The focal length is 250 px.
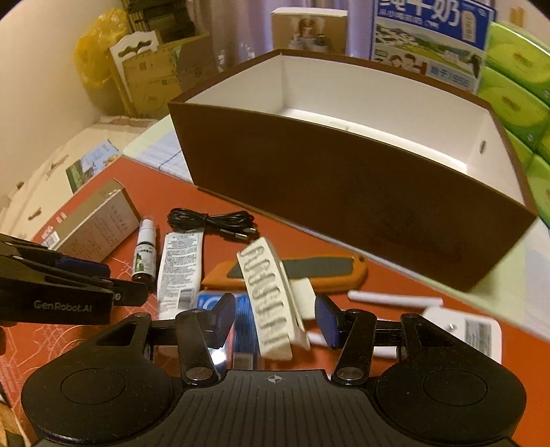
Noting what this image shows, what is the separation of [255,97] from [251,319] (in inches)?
12.53

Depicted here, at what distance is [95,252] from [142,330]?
22.4 cm

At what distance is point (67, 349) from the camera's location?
0.183 m

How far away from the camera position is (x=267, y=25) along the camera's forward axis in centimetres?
112.8

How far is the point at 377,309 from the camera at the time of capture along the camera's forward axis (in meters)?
0.205

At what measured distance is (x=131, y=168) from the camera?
0.359 meters

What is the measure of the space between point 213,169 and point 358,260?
17.3 centimetres

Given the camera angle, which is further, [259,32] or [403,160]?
[259,32]

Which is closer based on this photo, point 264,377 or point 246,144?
point 264,377

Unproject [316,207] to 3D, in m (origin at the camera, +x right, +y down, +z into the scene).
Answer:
(0.037, -0.028, 0.229)

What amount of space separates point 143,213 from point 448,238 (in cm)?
32.7

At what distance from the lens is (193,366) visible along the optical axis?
60mm

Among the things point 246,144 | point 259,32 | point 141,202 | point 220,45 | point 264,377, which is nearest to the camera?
point 264,377

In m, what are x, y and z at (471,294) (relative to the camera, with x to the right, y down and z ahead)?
(0.197, 0.056, 0.198)

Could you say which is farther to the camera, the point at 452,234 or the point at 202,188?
the point at 202,188

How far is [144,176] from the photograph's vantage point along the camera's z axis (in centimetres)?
34.1

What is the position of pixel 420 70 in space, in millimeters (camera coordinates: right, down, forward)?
(265, -306, 339)

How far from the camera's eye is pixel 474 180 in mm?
125

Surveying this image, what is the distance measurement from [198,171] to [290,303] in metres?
0.195

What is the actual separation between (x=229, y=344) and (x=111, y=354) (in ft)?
0.381

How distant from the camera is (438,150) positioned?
0.331 meters

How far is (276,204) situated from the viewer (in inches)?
10.05

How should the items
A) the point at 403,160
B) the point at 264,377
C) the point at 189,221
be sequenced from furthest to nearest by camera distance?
1. the point at 189,221
2. the point at 403,160
3. the point at 264,377
